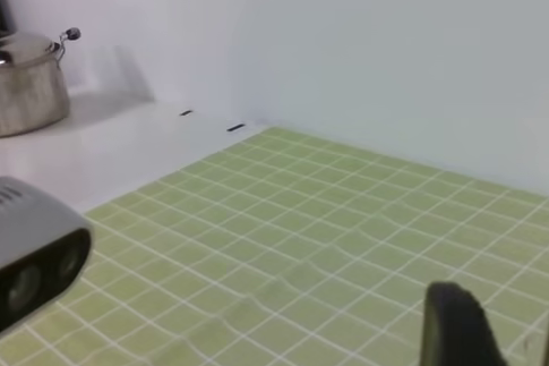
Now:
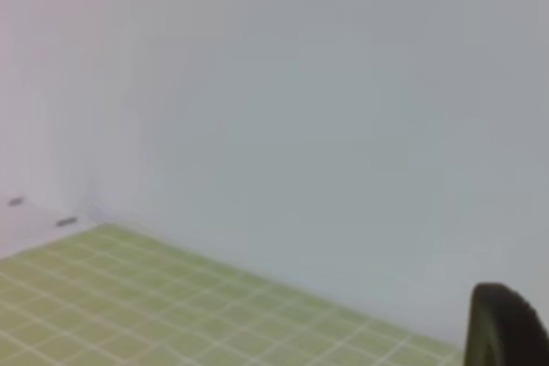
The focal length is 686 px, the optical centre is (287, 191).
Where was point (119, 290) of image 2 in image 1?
[303, 185]
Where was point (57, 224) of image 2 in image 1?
[228, 130]
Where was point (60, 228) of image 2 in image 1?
[233, 133]
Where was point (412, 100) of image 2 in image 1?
out of view
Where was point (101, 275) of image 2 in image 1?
[283, 173]
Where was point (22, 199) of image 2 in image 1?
[191, 110]
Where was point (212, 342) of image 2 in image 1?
[399, 226]
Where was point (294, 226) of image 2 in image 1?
[464, 115]
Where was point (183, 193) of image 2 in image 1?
[349, 92]
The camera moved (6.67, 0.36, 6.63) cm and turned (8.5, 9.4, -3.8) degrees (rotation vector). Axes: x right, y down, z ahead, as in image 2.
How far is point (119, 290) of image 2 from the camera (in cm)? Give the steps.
In image 1: (303, 185)
Lens distortion: small
Without the rotation = (303, 185) rotated by (-8.5, -9.4, 3.8) degrees = (186, 285)
Parallax in x = 186 − 119 = 67 px
Pixels from centre = 186 − 287 = -101 px
Depth = (focal length × move right − pixels from centre × move ahead) ÷ parallax = (686 × 6.67 − (-101) × 6.63) ÷ 67 = (4575.62 − (-669.63)) ÷ 67 = 5245.25 ÷ 67 = 78.3 cm
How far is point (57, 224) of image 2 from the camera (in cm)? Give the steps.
In image 1: (228, 130)
Lens distortion: small
Without the rotation = (228, 130) rotated by (-8.5, -9.4, 3.8) degrees = (113, 224)
Parallax in x = 113 − 57 = 56 px
Pixels from centre = 113 − 287 = -174 px
Depth = (focal length × move right − pixels from centre × move ahead) ÷ parallax = (686 × 6.67 − (-174) × 6.63) ÷ 56 = (4575.62 − (-1153.62)) ÷ 56 = 5729.24 ÷ 56 = 102.3 cm
